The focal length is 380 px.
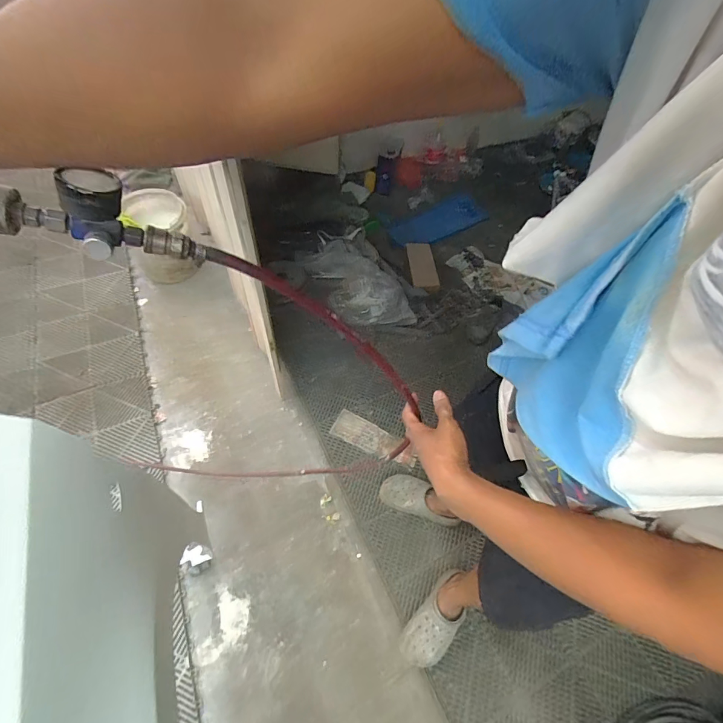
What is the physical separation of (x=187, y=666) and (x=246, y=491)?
0.487 metres

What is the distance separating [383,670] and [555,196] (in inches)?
77.96

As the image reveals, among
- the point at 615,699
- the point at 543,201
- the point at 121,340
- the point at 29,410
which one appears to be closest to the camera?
the point at 615,699

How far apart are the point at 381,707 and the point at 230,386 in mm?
1144

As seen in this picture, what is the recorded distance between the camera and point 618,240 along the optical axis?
0.757ft

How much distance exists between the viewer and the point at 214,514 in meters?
1.272

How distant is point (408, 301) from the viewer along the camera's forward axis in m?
1.788

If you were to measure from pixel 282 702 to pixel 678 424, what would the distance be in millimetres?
1282

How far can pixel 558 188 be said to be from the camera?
1.791 meters

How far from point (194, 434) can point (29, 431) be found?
37.90 inches

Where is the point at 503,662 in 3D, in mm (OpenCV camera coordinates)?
(412, 876, 1131)

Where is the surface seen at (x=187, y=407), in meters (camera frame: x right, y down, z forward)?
(-0.682, 0.181, 1.495)

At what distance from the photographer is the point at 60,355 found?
1.534 m

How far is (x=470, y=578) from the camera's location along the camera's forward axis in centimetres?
109.9

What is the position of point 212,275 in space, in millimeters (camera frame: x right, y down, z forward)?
(-697, -399, 1780)

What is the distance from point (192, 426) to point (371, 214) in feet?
4.474

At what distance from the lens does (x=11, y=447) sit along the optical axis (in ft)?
1.660

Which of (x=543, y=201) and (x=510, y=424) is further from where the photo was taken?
(x=543, y=201)

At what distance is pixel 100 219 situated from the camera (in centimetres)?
28.2

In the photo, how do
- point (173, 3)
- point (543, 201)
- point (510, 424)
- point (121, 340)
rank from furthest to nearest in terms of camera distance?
point (543, 201)
point (121, 340)
point (510, 424)
point (173, 3)

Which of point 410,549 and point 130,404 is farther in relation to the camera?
point 130,404

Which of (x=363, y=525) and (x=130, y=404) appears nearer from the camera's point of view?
(x=363, y=525)

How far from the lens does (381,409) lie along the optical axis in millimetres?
1523
